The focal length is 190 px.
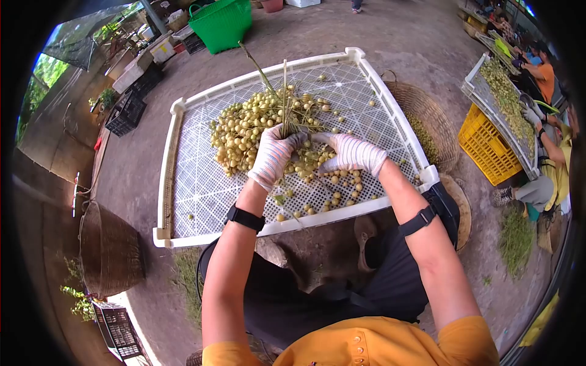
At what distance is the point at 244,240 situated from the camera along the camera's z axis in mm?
275

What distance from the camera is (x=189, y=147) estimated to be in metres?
0.576

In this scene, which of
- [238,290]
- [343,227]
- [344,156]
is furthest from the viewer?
[343,227]

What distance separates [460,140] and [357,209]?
33.99 inches

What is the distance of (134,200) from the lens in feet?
2.945

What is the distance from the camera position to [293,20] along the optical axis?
4.529 feet

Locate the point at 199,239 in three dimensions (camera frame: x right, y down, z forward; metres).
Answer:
(-0.268, 0.162, 0.445)

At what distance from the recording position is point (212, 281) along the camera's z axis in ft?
0.771

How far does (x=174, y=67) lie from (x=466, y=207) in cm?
253.7

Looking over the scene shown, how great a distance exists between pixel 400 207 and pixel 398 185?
0.125ft

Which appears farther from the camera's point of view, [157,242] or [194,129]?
[194,129]

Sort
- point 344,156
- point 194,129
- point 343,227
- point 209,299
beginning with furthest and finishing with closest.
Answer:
1. point 343,227
2. point 194,129
3. point 344,156
4. point 209,299

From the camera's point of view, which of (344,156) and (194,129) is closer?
(344,156)

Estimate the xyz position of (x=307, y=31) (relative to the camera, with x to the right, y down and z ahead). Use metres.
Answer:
(0.082, -1.258, 1.227)

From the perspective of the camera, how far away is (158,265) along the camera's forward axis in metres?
0.744

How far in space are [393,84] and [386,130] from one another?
1.356 feet

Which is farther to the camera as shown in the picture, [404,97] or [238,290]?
[404,97]

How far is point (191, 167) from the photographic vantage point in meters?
0.545

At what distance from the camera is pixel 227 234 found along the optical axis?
0.268 m

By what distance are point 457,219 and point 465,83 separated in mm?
664

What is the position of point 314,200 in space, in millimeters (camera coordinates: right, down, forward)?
(39, 50, 453)

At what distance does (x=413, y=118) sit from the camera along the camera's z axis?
0.785 metres

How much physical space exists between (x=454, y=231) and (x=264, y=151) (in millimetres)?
366
